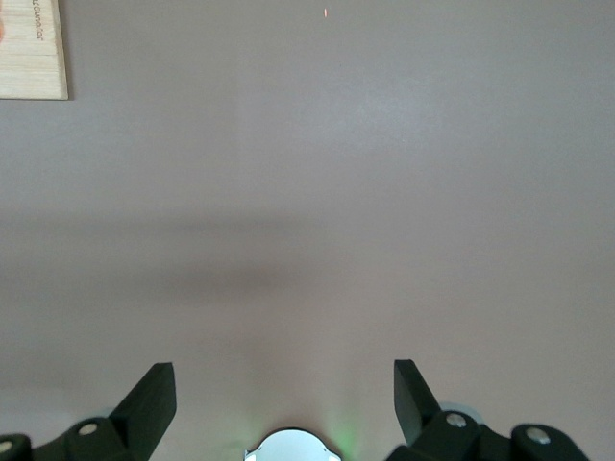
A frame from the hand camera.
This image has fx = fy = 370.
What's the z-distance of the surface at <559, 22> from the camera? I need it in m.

0.569 m.

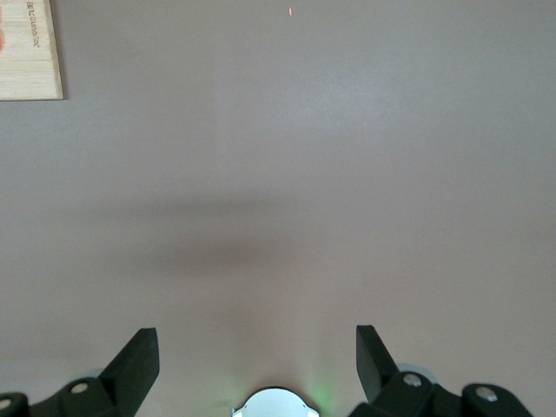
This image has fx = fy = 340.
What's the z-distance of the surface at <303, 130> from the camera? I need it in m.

0.615 m.

